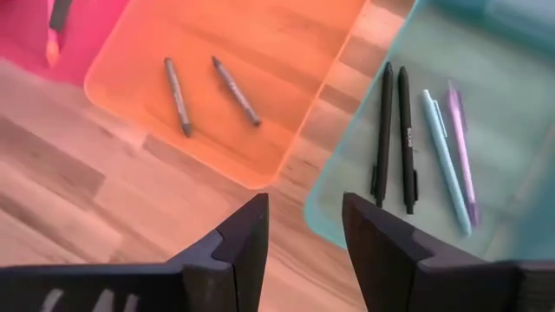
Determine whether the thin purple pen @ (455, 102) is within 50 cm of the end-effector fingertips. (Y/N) Y.
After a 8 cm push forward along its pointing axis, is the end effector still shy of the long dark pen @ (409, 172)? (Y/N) Y.
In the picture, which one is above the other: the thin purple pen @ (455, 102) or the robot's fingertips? The thin purple pen @ (455, 102) appears above the robot's fingertips in the picture.
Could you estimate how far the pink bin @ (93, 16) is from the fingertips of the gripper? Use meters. About 0.358 m straight-line.
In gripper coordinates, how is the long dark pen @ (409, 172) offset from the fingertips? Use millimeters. You'd move 112 mm right, 54 mm down and 153 mm forward.
